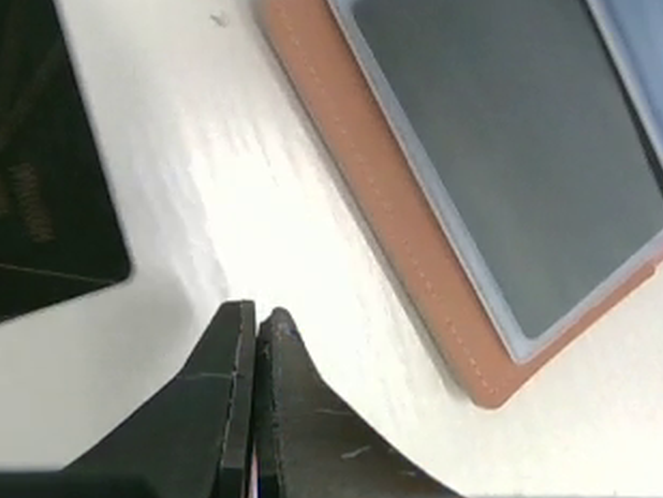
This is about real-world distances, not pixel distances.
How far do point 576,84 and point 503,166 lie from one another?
0.026 metres

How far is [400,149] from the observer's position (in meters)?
0.177

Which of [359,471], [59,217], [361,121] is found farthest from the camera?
[361,121]

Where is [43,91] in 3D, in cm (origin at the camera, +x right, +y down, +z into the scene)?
(-5.3, -2.9, 15.0)

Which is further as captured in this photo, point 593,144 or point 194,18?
point 593,144

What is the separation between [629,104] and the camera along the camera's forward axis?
7.84 inches

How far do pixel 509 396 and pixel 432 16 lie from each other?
86mm

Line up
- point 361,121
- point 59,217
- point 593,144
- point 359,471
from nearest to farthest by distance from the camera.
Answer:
point 359,471
point 59,217
point 361,121
point 593,144

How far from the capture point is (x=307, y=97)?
0.559 ft

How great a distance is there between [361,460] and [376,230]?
10.1 centimetres

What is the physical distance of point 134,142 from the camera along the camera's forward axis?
0.519 ft

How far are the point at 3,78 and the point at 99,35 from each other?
20 mm

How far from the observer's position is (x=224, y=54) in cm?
16.4

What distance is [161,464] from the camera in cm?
7.9

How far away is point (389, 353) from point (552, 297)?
0.040 meters

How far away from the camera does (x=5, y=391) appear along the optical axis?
0.152m

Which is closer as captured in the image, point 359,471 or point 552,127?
point 359,471

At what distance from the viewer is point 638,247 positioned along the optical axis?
20.5 centimetres

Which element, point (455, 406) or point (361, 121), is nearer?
point (361, 121)

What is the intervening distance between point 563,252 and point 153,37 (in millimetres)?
102

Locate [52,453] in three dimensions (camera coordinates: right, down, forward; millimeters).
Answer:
(-53, 39, 157)

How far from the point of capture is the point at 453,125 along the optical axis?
0.180 meters

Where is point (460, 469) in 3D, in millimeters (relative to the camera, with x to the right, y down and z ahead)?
(29, 50, 198)
